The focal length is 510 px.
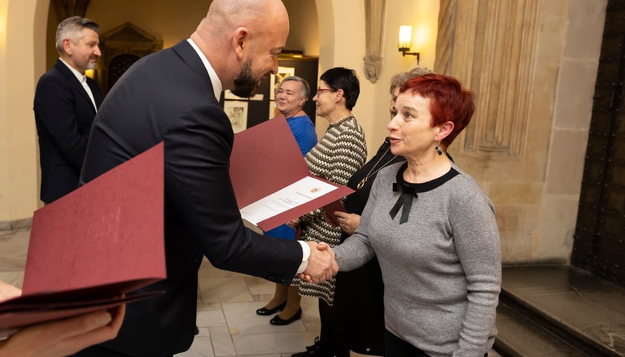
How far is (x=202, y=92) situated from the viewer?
4.82ft

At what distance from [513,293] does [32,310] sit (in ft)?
12.7

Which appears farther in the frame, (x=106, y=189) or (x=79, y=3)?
(x=79, y=3)

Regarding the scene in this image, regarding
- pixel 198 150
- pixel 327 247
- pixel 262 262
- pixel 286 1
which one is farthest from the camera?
pixel 286 1

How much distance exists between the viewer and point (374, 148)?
6840 millimetres

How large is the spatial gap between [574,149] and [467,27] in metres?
1.44

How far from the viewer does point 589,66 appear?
4484 mm

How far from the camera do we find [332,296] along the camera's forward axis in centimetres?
312

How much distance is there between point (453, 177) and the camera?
180 centimetres

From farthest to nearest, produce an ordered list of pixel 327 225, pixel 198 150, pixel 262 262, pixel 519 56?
pixel 519 56
pixel 327 225
pixel 262 262
pixel 198 150

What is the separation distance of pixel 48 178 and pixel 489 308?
9.41 ft

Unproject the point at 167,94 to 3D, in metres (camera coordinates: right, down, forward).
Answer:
(-0.40, -0.23, 1.42)

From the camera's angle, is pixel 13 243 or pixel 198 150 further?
pixel 13 243

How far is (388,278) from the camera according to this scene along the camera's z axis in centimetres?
193

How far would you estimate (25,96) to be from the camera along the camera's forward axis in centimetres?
611

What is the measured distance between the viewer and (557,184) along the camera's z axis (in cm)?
462

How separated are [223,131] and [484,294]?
100cm

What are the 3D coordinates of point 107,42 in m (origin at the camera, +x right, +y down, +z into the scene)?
(-4.99, -3.30, 12.49)

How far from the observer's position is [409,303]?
73.2 inches

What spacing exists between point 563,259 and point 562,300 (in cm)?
108

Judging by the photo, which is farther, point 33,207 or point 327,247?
point 33,207

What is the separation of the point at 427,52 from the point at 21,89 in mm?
4712

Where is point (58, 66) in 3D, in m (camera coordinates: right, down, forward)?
(-1.68, -0.74, 3.39)
